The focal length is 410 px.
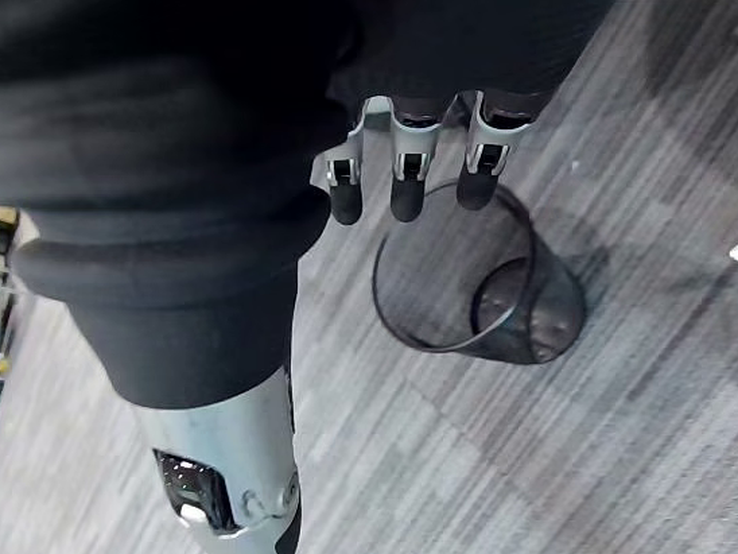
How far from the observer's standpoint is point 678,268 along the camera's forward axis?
0.60 m

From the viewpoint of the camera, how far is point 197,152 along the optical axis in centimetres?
6.6

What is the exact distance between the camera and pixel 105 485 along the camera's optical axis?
1.50 m

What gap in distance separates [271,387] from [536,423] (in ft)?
2.15

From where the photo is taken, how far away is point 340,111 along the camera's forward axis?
3.26 inches

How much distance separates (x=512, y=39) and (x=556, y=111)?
31.27 inches

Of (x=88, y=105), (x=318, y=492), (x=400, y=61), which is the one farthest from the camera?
(x=318, y=492)

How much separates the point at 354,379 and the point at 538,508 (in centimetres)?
42.8

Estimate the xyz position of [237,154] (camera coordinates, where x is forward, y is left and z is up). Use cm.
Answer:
(6.8, 2.2, 2.1)

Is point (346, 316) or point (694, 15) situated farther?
point (346, 316)

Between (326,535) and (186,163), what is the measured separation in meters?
0.94

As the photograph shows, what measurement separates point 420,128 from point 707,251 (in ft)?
2.00

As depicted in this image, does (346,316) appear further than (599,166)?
Yes

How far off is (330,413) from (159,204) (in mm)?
913

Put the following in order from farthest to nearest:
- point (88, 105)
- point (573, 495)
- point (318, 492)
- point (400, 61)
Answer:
point (318, 492)
point (573, 495)
point (400, 61)
point (88, 105)

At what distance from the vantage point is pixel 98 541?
1410mm

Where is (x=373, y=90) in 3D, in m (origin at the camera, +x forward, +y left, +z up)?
(0.108, -0.001, 0.048)

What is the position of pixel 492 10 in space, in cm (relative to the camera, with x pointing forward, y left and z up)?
(8.9, -2.5, 5.5)

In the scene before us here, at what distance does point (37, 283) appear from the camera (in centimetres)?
7.5

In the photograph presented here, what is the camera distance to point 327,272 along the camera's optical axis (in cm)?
108.2

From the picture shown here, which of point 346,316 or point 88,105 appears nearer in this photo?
point 88,105

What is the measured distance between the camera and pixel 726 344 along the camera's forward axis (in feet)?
1.79

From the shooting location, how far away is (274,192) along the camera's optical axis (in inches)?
2.98
